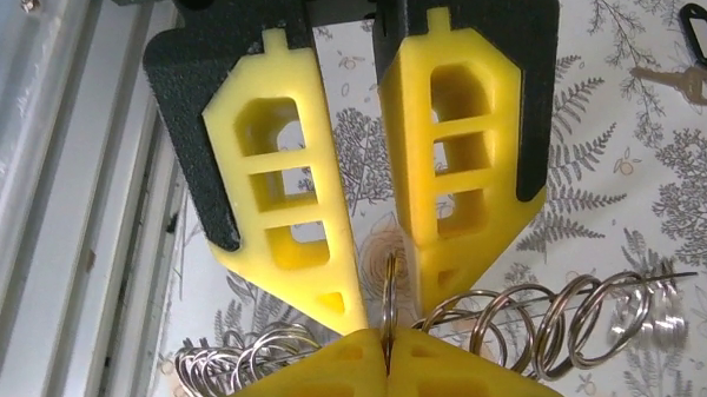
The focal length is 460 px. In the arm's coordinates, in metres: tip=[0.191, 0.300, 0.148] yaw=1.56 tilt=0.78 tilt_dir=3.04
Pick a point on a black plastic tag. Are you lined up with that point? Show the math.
Black plastic tag: at (702, 37)
Going straight down, the gripper lands at: (358, 344)
Error right in the picture ≈ 0.216 m
Error up in the picture ≈ 0.178 m
Picture right, in the arm's axes = (cos(yaw), sin(yaw)) = (cos(1.56), sin(1.56)) = (0.011, 1.000)
Picture up, in the arm's axes = (-sin(yaw), cos(yaw)) = (-1.000, 0.011)
Move = error right × picture right + error up × picture up = 0.216 × (0.011, 1.000) + 0.178 × (-1.000, 0.011) = (-0.176, 0.218) m
New position = tip + move = (0.191, 0.300) + (-0.176, 0.218) = (0.015, 0.518) m
Distance to move = √((-0.176)² + 0.218²) = 0.280 m
Lined up (within 0.02 m)? 0.280 ≥ 0.02, so no
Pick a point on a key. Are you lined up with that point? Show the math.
Key: at (695, 83)
Going straight down, the gripper lands at: (358, 344)
Error right in the picture ≈ 0.206 m
Error up in the picture ≈ 0.147 m
Picture right, in the arm's axes = (cos(yaw), sin(yaw)) = (cos(1.56), sin(1.56)) = (0.011, 1.000)
Picture up, in the arm's axes = (-sin(yaw), cos(yaw)) = (-1.000, 0.011)
Move = error right × picture right + error up × picture up = 0.206 × (0.011, 1.000) + 0.147 × (-1.000, 0.011) = (-0.145, 0.208) m
New position = tip + move = (0.191, 0.300) + (-0.145, 0.208) = (0.046, 0.508) m
Distance to move = √((-0.145)² + 0.208²) = 0.254 m
Lined up (within 0.02 m)? 0.254 ≥ 0.02, so no
